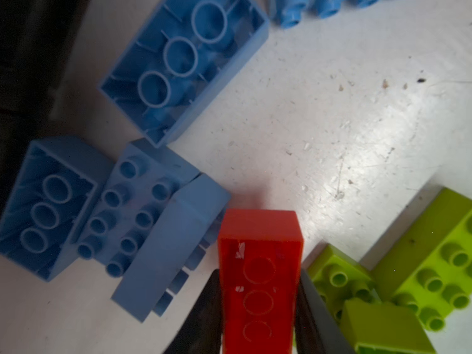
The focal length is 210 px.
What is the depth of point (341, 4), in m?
0.092
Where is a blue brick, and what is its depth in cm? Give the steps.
Pixel: (65, 170)
Endpoints: (26, 268), (77, 138)
Apparent size = sqrt((77 - 26)^2 + (268 - 138)^2) = 140 px
True size: about 6.7 cm
Distance = focal length * true size / apparent size = 210 * 6.7 / 140 = 10.1 cm
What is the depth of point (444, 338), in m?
0.136
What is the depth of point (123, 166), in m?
0.093
